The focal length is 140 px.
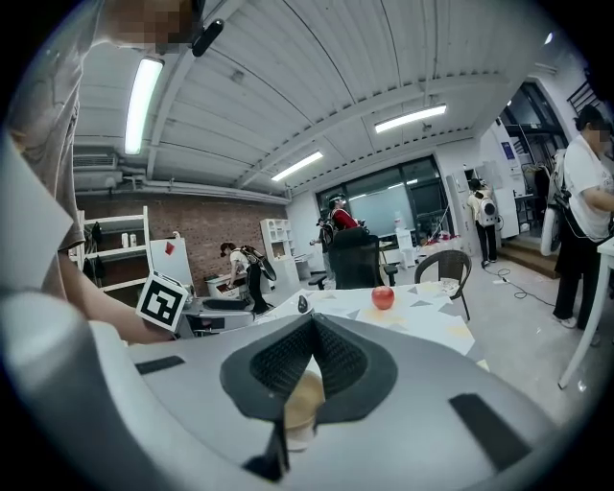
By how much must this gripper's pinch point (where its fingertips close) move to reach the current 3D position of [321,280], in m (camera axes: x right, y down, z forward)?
(0.087, 0.248, 1.041)

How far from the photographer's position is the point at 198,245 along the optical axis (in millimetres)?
2469

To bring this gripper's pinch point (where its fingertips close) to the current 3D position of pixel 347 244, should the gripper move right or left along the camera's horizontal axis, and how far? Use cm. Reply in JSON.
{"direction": "right", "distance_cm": 35.7}

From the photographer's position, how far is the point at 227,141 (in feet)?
6.22

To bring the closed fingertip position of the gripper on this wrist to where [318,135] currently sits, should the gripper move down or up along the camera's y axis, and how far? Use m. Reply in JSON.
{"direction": "up", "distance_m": 1.829}

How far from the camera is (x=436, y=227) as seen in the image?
3.00m

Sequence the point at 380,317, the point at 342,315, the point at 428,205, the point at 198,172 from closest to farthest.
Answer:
the point at 380,317
the point at 342,315
the point at 198,172
the point at 428,205

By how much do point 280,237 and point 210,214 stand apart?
1.92 meters

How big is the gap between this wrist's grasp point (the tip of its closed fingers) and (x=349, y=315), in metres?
0.43

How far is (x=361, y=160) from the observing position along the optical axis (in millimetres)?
3444

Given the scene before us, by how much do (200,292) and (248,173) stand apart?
2705 mm

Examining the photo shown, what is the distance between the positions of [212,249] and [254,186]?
2.06 metres

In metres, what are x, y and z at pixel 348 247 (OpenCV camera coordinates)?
(0.360, 0.045, 1.392)

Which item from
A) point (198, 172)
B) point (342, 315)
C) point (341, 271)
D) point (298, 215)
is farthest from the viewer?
point (298, 215)

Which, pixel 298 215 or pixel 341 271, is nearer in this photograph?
pixel 341 271

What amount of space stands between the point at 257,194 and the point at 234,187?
60.0cm

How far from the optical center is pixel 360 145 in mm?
2797

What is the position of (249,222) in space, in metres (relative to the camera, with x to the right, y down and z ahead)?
(-1.628, -0.536, 3.613)

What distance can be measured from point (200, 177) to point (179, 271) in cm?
211.6

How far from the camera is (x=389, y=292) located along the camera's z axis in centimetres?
43.4

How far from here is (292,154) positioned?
9.054 feet

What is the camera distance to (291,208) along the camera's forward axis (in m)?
4.75

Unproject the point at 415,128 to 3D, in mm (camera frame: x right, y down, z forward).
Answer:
(2214, -2462, 2193)

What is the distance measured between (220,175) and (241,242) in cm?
162.3

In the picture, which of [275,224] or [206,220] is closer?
[206,220]

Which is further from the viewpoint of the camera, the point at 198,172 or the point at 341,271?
the point at 198,172

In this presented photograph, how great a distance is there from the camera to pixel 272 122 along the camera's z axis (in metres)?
1.79
